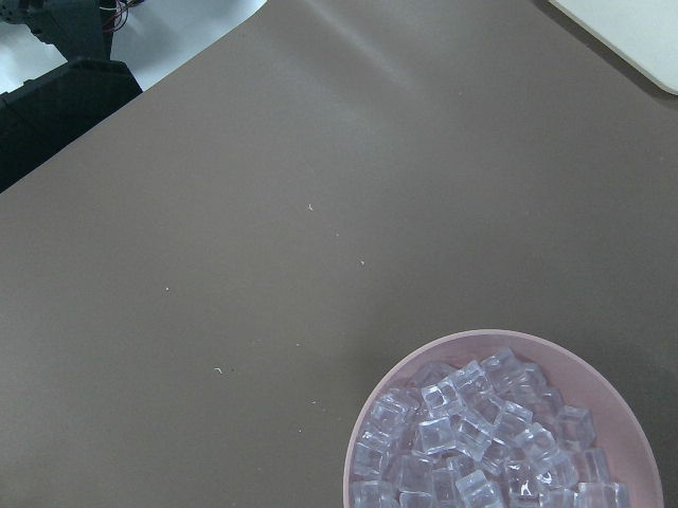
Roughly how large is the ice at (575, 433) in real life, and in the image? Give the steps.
True size: about 3.0 cm
Endpoints: (569, 407), (579, 450)
Apparent size = sqrt((579 - 569)^2 + (450 - 407)^2) = 44 px
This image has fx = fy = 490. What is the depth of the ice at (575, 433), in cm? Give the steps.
Depth = focal length * true size / apparent size = 490 * 3.0 / 44 = 33.4 cm
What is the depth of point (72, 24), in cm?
52.8
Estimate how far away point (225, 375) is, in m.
0.42
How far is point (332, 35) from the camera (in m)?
0.51
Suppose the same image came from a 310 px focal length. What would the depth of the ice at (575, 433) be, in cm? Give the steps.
Depth = focal length * true size / apparent size = 310 * 3.0 / 44 = 21.1 cm
